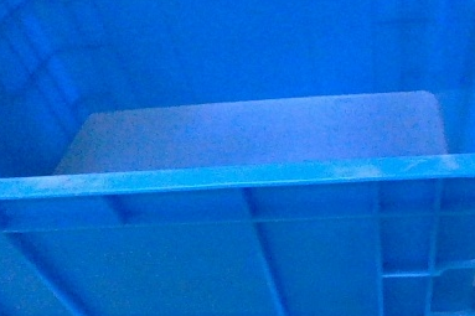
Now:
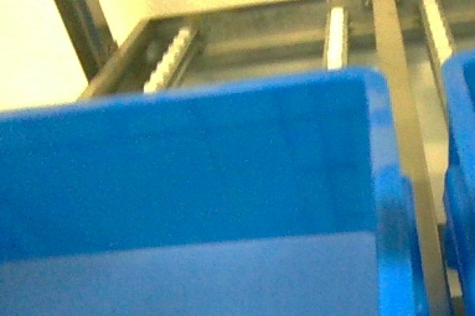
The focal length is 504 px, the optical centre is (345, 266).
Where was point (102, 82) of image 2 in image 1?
out of view
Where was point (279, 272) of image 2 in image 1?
[350, 119]
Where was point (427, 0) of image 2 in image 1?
out of view
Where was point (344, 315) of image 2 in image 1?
[410, 150]
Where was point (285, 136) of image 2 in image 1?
out of view
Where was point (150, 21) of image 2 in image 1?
out of view
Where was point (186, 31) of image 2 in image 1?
out of view
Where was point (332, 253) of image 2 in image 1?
[396, 106]
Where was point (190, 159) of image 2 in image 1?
[284, 7]
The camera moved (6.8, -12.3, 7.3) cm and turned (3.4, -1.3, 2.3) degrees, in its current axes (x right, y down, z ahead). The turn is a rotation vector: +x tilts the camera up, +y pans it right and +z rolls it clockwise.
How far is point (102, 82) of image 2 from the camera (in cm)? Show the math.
Same point in image 1: out of view, so can't triangulate
Depth by eye: about 76.6 cm
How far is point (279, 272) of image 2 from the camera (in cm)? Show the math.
Same point in image 1: (350, 119)
Lens distortion: small
Corrected for the turn = (350, 119) rotated by (-3.4, 1.3, -2.3) degrees = (356, 151)
Shift in y = 151 - 272 = -121 px
Pixels from centre = 151 - 266 = -115 px
Depth = (focal length * move down - pixels from centre * move ahead) / shift = (504 * (-12.3) - (-115) * 7.3) / (-121) = (-6199.2 - (-839.5)) / (-121) = -5359.7 / (-121) = 44.3 cm
